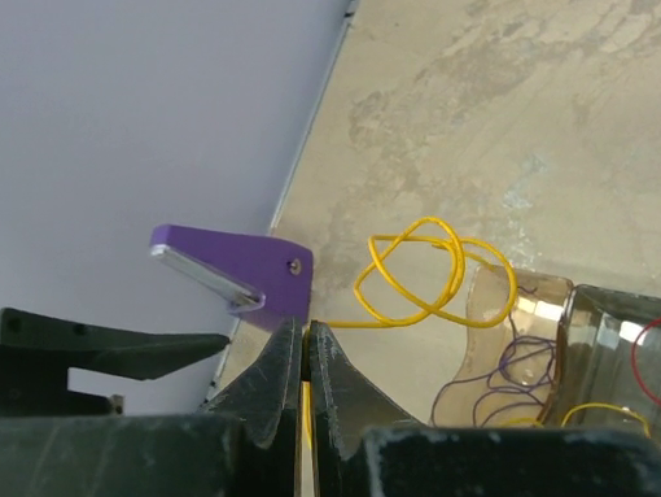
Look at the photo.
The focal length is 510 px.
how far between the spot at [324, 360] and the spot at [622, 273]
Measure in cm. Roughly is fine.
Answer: 39 cm
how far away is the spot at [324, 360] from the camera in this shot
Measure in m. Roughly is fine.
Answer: 0.11 m
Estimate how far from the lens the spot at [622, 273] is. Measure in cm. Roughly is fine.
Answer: 42 cm
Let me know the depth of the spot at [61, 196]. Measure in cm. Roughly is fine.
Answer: 61 cm
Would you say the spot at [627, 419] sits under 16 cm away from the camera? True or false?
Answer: false
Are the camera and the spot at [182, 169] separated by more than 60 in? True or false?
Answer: false
